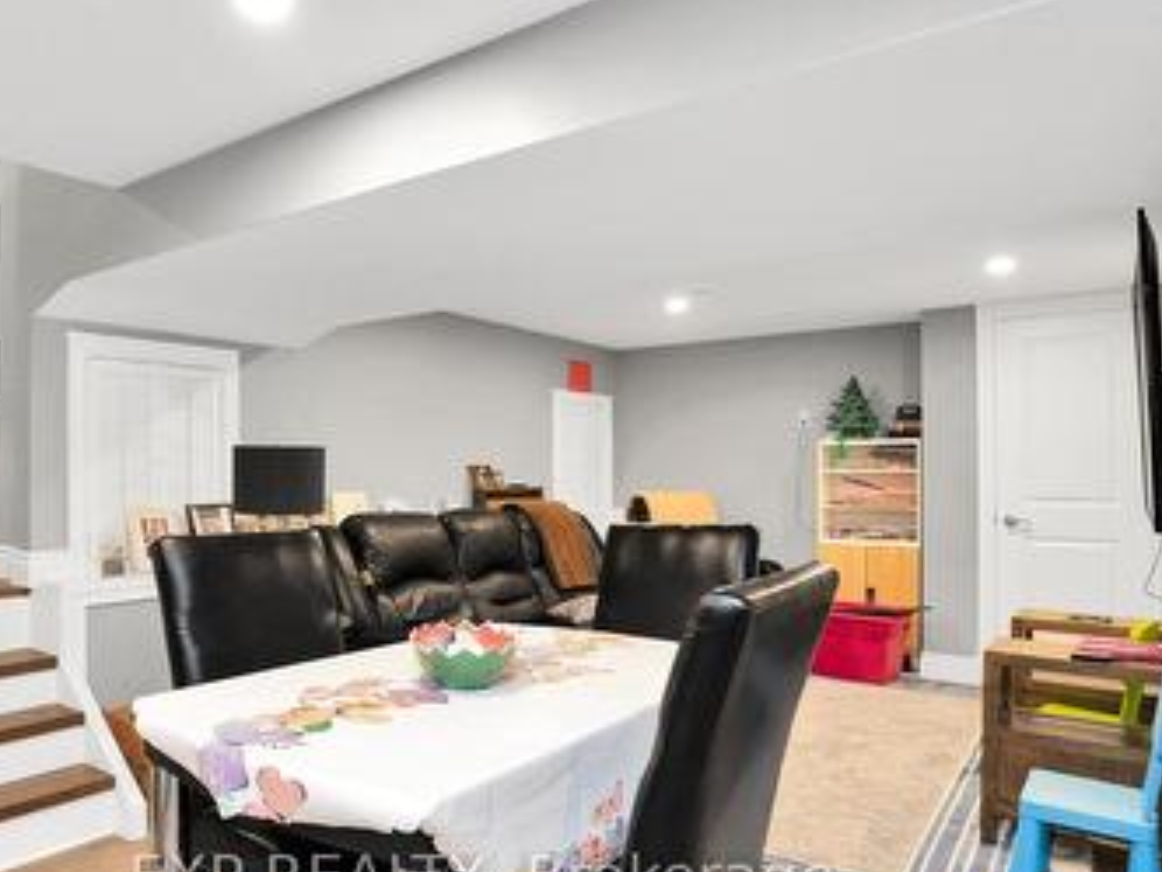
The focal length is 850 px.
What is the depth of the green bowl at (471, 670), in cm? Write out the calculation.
Opposite edges: (421, 668), (512, 668)
True span ~ 20.1 cm
Span in the image = 512 - 421 = 91 px
Distance from the camera = focal length * true span / span in the image = 850 * 20.1 / 91 = 187.7 cm
